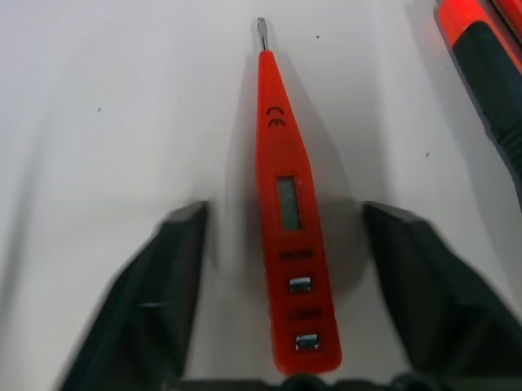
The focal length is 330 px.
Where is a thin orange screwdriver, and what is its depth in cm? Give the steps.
Pixel: (285, 221)
Edges: (258, 199), (314, 191)
Size in the image = √((314 - 258)² + (199 - 191)²) = 57 px
Actual size ≈ 1.6 cm
Distance = focal length · actual size / size in the image = 330 · 1.6 / 57 = 9.3 cm
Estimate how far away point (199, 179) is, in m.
0.107
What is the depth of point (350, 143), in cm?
10.9
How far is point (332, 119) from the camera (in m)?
0.111
